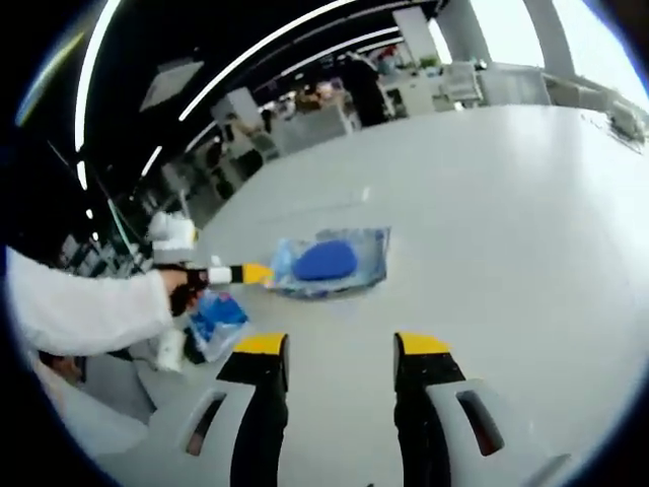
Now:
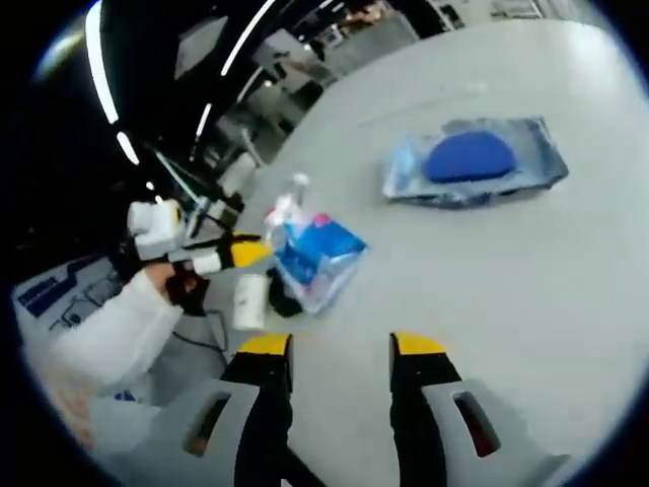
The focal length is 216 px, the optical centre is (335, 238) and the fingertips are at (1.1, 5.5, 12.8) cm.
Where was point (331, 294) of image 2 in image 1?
[223, 351]
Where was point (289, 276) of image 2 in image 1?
[198, 334]
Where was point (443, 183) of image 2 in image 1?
[303, 280]
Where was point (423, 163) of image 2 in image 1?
[294, 264]
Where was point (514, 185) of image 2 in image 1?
[346, 285]
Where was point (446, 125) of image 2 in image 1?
[319, 233]
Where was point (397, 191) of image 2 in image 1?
[272, 283]
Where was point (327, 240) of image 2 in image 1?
[225, 312]
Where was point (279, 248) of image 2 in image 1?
[195, 312]
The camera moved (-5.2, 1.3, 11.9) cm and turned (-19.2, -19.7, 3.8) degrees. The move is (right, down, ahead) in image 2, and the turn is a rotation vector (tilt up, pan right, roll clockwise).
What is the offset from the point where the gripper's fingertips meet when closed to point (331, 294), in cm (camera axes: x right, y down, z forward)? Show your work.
In image 1: (223, 351)
Lens distortion: too large to triangulate
Depth by eye ~ 23.4 cm
Right of the camera = (x - centre x) * depth / focal length = (331 - 335) * 23.4 / 216 = -0.4 cm
Down from the camera = (y - centre y) * depth / focal length = (294 - 238) * 23.4 / 216 = 6.1 cm
Offset = (right, down, depth) - fingertips = (-0.4, 6.1, 23.4) - (1.1, 5.5, 12.8) = (-1.5, 0.6, 10.6) cm
Would closing now pinch that exact spot? no
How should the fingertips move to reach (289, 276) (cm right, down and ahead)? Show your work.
In image 1: (198, 334)
Lens distortion: too large to triangulate
Depth by eye ~ 27.9 cm
Right of the camera ~ -6.1 cm
Down from the camera ~ 5.0 cm
Offset = (right, down, depth) - fingertips = (-6.1, 5.0, 27.9) - (1.1, 5.5, 12.8) = (-7.2, -0.5, 15.1) cm
Would closing now pinch that exact spot? no
